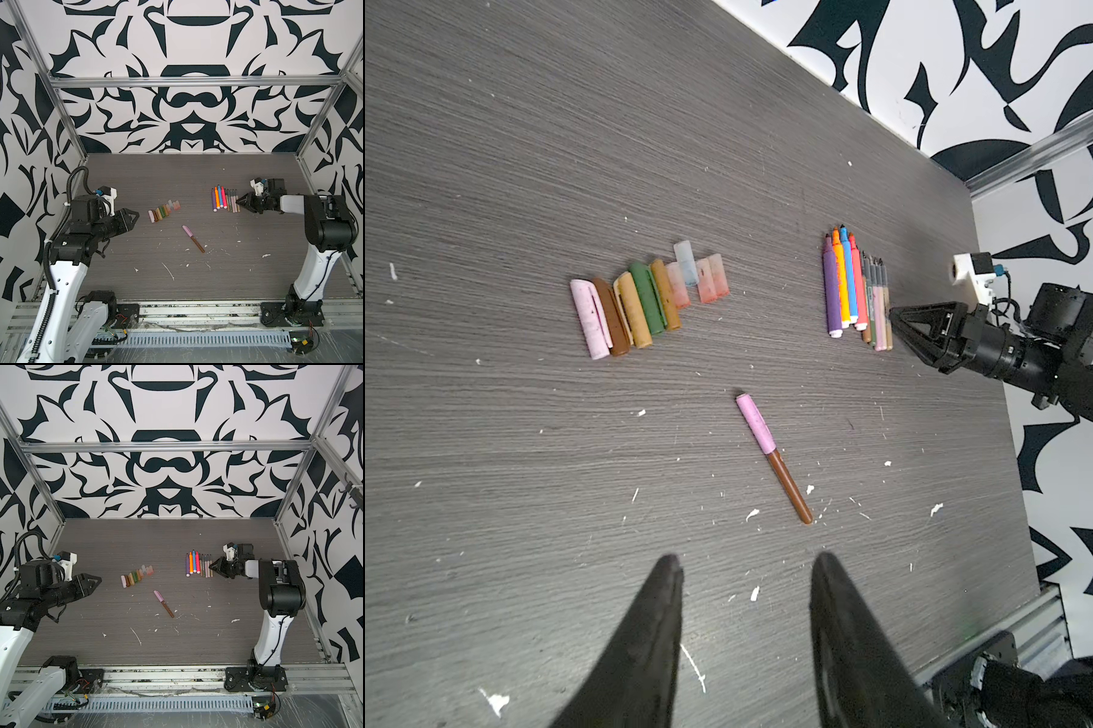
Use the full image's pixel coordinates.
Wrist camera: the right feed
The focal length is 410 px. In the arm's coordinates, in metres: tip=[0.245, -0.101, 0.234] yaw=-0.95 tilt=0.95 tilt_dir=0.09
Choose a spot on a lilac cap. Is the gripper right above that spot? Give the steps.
Lilac cap: at (755, 423)
Spot straight below the gripper: (540, 521)
Offset right in the image ≈ 0.170 m
Offset up in the image ≈ 0.073 m
Image right, in the arm's axes = (cos(yaw), sin(yaw)) = (cos(-0.95), sin(-0.95)) = (0.582, -0.813)
Image up, in the arm's axes = (-sin(yaw), cos(yaw)) = (0.813, 0.582)
Move = offset right * image right + offset up * image up = 0.170 * (0.582, -0.813) + 0.073 * (0.813, 0.582) = (0.158, -0.096) m
New position = tip + move = (0.245, -0.101) + (0.158, -0.096) = (0.403, -0.197) m
Length of the move = sqrt(0.158^2 + (-0.096)^2) = 0.185 m
Lined up (within 0.02 m)? 0.185 >= 0.02, so no
